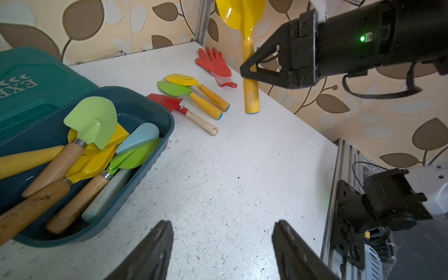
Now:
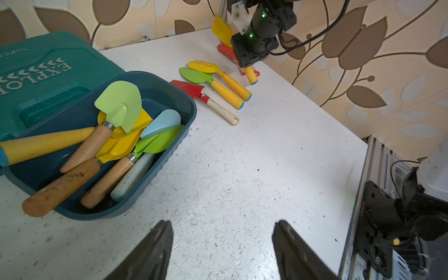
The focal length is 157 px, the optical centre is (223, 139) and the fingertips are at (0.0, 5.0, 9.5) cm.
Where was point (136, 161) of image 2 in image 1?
[111, 178]
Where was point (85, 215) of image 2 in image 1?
[52, 241]
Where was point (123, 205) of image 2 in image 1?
[95, 225]
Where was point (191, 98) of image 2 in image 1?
[168, 111]
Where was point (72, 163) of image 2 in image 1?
[37, 186]
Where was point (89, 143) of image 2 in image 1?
[57, 163]
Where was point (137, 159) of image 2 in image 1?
[112, 176]
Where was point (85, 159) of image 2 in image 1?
[52, 180]
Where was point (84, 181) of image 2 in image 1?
[50, 204]
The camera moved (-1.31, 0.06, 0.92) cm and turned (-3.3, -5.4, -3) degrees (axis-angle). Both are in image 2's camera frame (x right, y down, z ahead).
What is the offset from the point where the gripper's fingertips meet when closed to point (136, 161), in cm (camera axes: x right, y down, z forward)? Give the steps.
Same point in image 1: (111, 178)
Lens distortion: small
With the camera's turn undone = (111, 178) rotated by (3.3, 5.4, 3) degrees = (132, 161)
Disparity in x = 132 − 136 = -4 px, too small to triangulate
Depth by eye ≈ 25.4 cm
Right of the camera ≈ -14.1 cm
Down from the camera ≈ 3.4 cm
From the fingertips = (right, down, depth) − fingertips = (-14.1, 3.4, 25.4) − (0.0, 5.0, 9.5) = (-14.1, -1.6, 15.9) cm
Between the fingers? no
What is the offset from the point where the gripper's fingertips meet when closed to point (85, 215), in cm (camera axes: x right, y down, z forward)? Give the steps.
Same point in image 1: (52, 241)
Lens distortion: small
With the camera's turn undone = (52, 241) rotated by (3.3, 5.4, 3) degrees = (82, 213)
Disparity in x = 82 − 85 = -3 px, too small to triangulate
Depth by eye ≈ 17.6 cm
Right of the camera ≈ -15.6 cm
Down from the camera ≈ 8.1 cm
From the fingertips = (right, down, depth) − fingertips = (-15.6, 8.1, 17.6) − (0.0, 5.0, 9.5) = (-15.6, 3.1, 8.1) cm
Between the fingers? no
